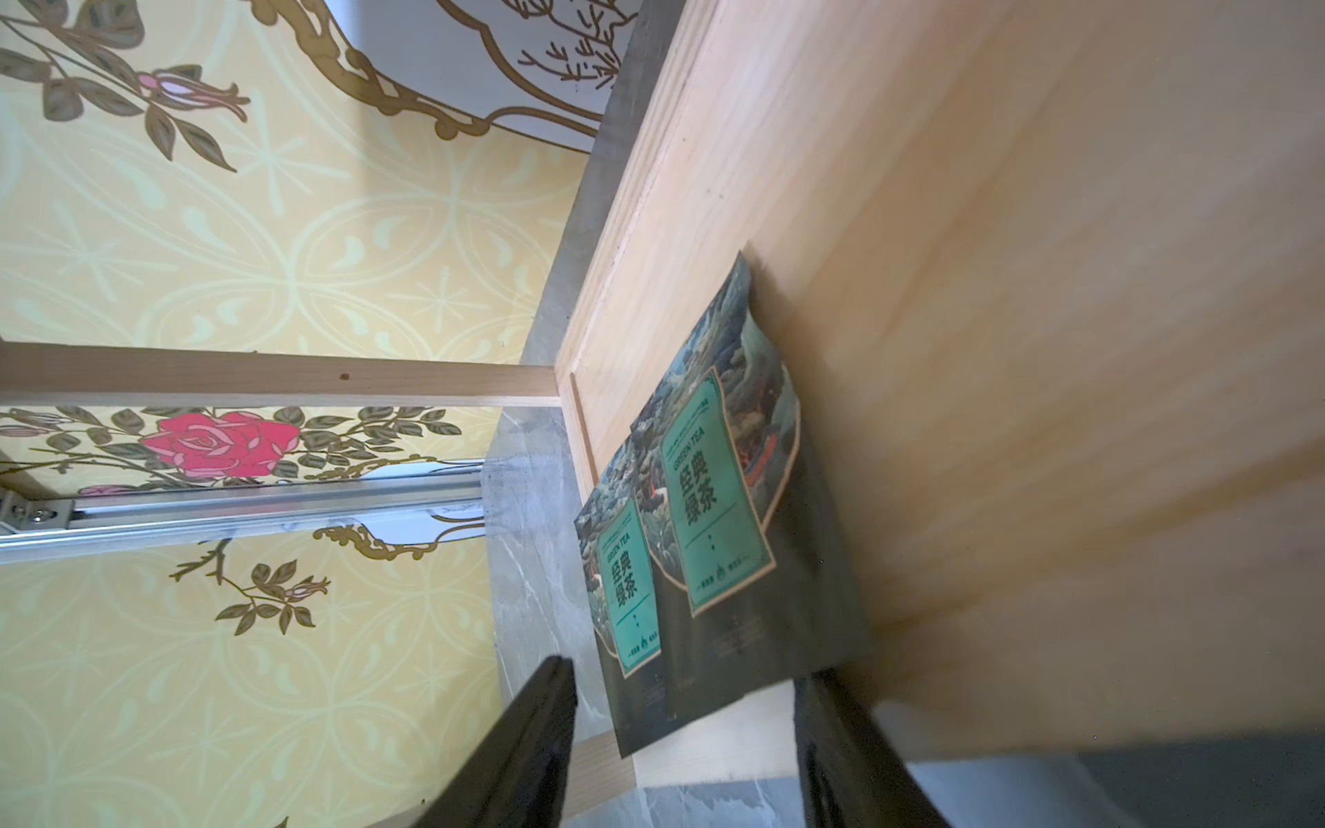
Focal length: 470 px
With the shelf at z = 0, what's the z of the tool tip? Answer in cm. I'd estimate 2.8 cm.
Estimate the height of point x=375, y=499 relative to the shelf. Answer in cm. Its height is 8.8 cm.
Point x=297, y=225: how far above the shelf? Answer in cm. Its height is 12.6 cm.
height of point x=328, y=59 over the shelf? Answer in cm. Its height is 10.3 cm.
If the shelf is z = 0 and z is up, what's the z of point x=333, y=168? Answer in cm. It's 10.5 cm up.
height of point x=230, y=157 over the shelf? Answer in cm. Its height is 15.1 cm.
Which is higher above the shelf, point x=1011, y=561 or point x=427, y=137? It's point x=427, y=137.
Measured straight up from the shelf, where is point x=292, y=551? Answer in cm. It's 16.7 cm up.
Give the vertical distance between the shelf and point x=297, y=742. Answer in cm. Its height is 15.1 cm.
